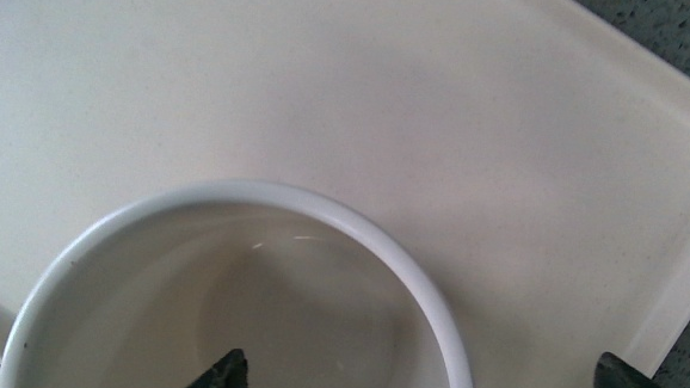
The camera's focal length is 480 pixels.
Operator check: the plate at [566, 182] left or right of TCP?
That's right.
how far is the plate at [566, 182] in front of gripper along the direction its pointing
It's 9.6 cm.
